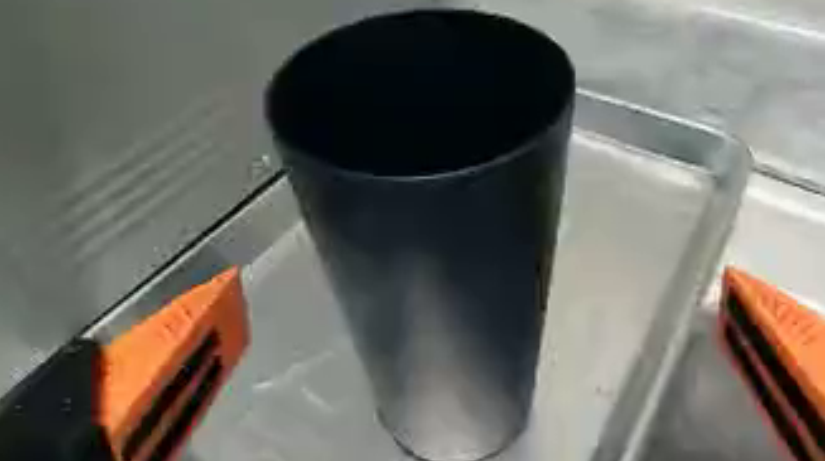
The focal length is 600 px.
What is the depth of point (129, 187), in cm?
26.0
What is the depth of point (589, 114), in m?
0.422
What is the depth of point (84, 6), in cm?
21.7
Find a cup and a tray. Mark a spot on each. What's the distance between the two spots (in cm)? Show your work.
Cup: pixel (427, 235), depth ≈ 15.3 cm
Tray: pixel (309, 459), depth ≈ 24.9 cm
Gap across the image ≈ 12.1 cm
Depth gap = 24.9 − 15.3 = 9.6 cm
Distance = √(gap across the image² + depth gap²) = √(12.1² + 9.6²) = 15.4 cm
